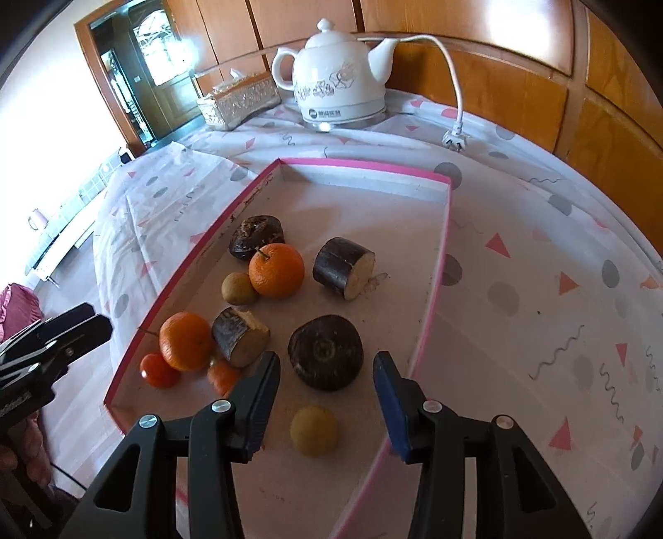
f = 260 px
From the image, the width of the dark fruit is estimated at 42 mm.
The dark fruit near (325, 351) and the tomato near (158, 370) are 119 mm apart.
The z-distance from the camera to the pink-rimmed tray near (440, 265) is 145 mm.
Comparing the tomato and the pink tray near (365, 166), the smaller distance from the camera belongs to the tomato.
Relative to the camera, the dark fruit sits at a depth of 135 mm.
